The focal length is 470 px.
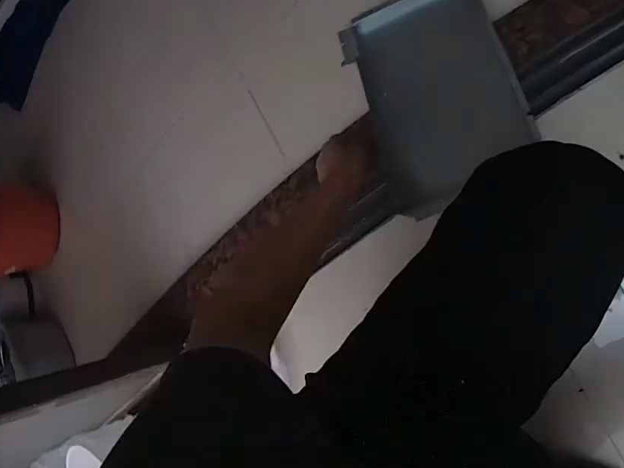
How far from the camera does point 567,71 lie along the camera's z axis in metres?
0.558

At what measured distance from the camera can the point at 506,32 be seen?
61.5cm

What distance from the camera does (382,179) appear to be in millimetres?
698

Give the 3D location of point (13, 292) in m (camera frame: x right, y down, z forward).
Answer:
(-0.869, 0.138, 1.119)

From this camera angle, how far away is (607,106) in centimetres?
53.0

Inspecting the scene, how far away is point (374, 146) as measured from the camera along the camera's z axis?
71.4 cm

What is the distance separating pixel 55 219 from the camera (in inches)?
49.35

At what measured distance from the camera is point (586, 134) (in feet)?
1.794

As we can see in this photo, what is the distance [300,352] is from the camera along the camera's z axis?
71.6 cm

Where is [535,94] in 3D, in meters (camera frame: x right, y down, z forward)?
(0.303, -0.203, 0.577)

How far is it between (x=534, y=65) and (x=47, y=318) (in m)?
1.340

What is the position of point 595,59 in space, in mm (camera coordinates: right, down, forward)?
(385, -262, 538)

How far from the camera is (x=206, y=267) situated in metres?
0.863
